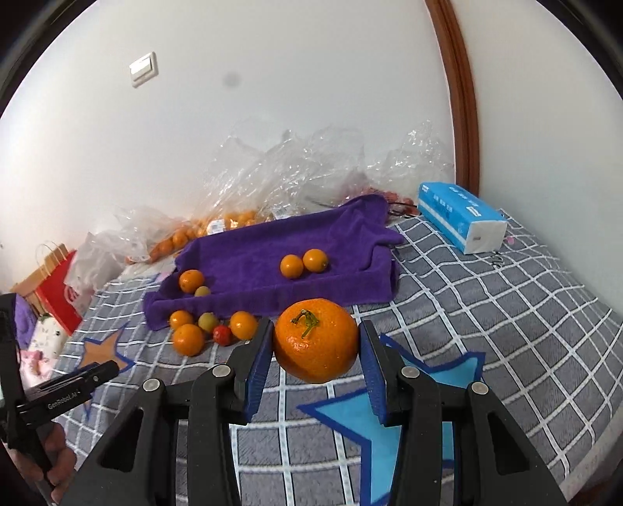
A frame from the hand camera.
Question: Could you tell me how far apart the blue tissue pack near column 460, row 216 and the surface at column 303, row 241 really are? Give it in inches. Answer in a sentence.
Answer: The surface at column 303, row 241 lies at a distance from the blue tissue pack near column 460, row 216 of about 10.3 in.

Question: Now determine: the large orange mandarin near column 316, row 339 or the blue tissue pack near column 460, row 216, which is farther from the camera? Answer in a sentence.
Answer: Measured from the camera, the farther of the large orange mandarin near column 316, row 339 and the blue tissue pack near column 460, row 216 is the blue tissue pack.

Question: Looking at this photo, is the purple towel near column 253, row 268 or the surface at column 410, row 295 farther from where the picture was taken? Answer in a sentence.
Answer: Of the purple towel near column 253, row 268 and the surface at column 410, row 295, the more distant from the viewpoint is the purple towel near column 253, row 268.

